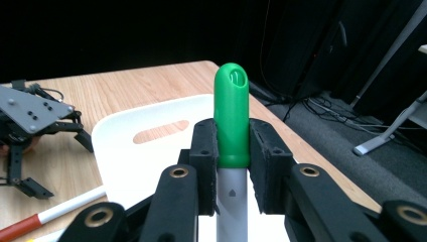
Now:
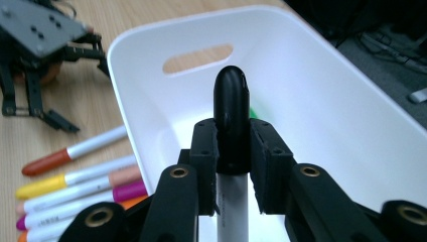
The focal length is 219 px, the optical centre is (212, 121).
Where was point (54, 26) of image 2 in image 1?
[47, 110]
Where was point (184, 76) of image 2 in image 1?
[151, 144]
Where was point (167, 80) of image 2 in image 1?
[137, 148]
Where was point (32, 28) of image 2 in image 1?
[29, 113]
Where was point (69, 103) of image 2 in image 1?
[44, 170]
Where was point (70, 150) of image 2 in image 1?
[42, 215]
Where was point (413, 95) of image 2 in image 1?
[356, 149]
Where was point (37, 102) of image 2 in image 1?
[17, 171]
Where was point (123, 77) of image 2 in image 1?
[102, 148]
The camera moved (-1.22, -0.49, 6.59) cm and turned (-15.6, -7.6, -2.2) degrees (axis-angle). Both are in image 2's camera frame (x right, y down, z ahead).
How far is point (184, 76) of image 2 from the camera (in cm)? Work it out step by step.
In image 1: (151, 144)
Lens distortion: small
Corrected for the turn = (151, 144) rotated by (15.6, 7.6, 2.2) degrees = (181, 82)
Parallax in y = 82 - 76 = 6 px, too small to triangulate
Estimated depth: about 24.3 cm
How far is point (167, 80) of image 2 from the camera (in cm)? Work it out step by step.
In image 1: (137, 148)
Lens distortion: small
Corrected for the turn = (137, 148) rotated by (15.6, 7.6, 2.2) degrees = (168, 86)
Parallax in y = 86 - 80 = 6 px, too small to triangulate
Estimated depth: about 23.5 cm
